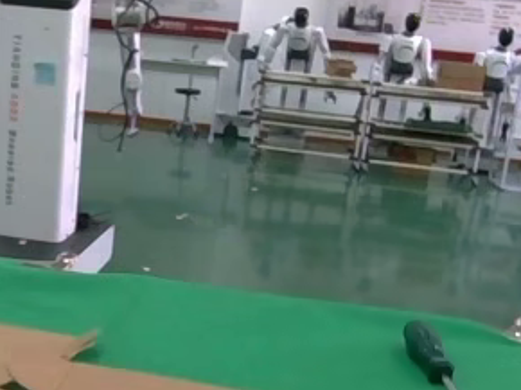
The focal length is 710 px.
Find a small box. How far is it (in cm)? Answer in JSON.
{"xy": [455, 74], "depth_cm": 591.2}
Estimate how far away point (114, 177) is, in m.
5.05
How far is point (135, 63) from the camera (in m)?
2.82
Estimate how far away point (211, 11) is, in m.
6.49
